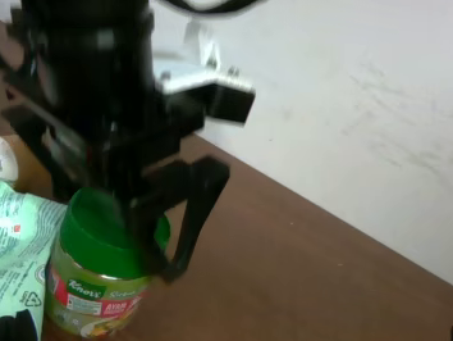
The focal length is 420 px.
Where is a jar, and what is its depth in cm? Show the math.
Pixel: (97, 276)
Endpoints: (53, 249), (146, 285)
Apparent span = sqrt((146 - 53)^2 + (285 - 249)^2) = 100 px
True span: about 6.0 cm
Distance from the camera = focal length * true span / apparent span = 420 * 6.0 / 100 = 25.2 cm
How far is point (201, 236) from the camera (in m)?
0.44
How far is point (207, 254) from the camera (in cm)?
41.6
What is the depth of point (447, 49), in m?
0.52
